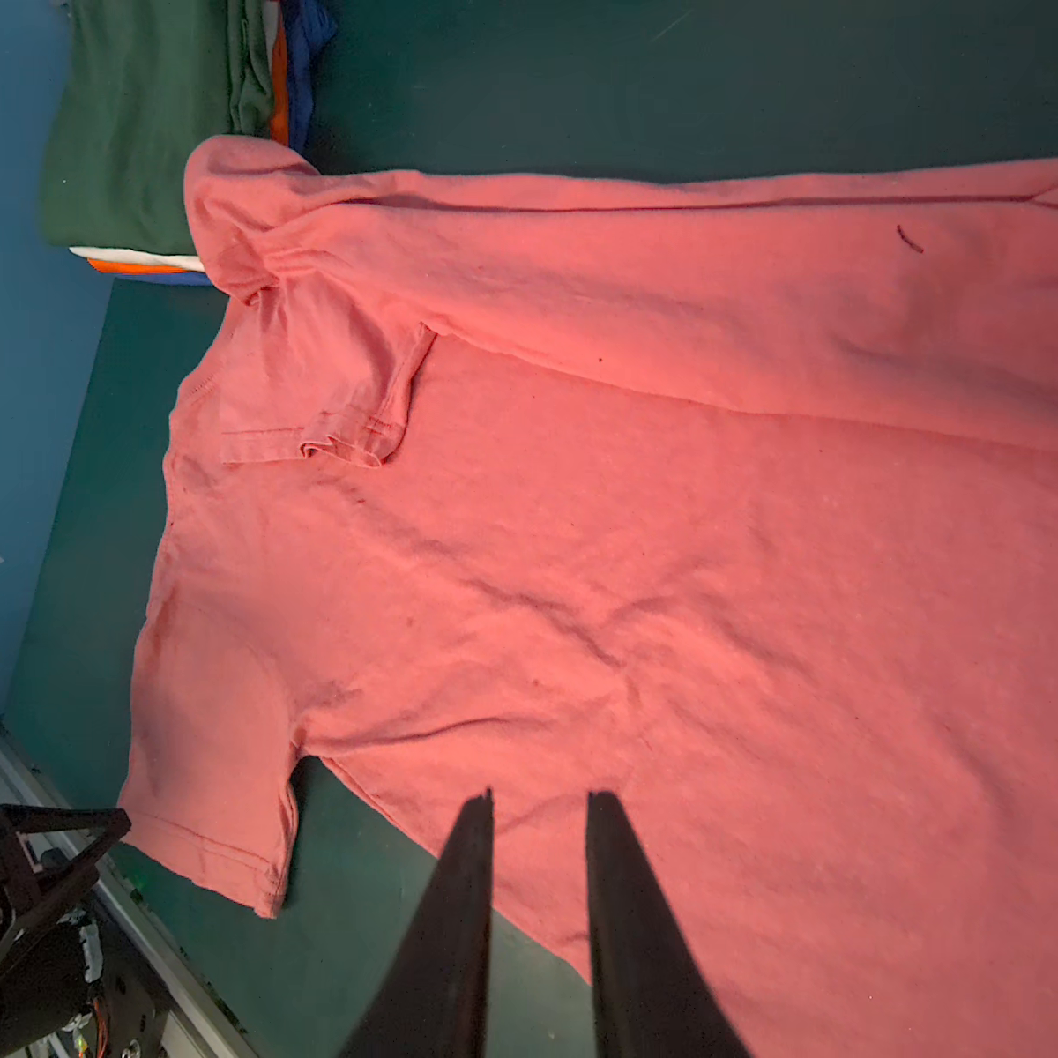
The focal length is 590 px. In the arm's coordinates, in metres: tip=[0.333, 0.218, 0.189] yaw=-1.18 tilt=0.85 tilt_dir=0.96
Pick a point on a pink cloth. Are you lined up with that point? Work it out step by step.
Pink cloth: pixel (859, 526)
Where the gripper would land if lowered vertically: (745, 716)
Gap right in the picture ≈ 0.049 m
Gap up in the picture ≈ 0.069 m
Picture right, in the arm's axes = (cos(yaw), sin(yaw)) = (cos(-1.18), sin(-1.18)) = (0.381, -0.925)
Picture up, in the arm's axes = (-sin(yaw), cos(yaw)) = (0.925, 0.381)
Move = gap right × picture right + gap up × picture up = 0.049 × (0.381, -0.925) + 0.069 × (0.925, 0.381) = (0.082, -0.019) m
Target = tip + move = (0.333, 0.218) + (0.082, -0.019) = (0.415, 0.199) m
Distance to move = √(0.082² + (-0.019)²) = 0.084 m
Lined up (within 0.02 m)? 0.084 ≥ 0.02, so no
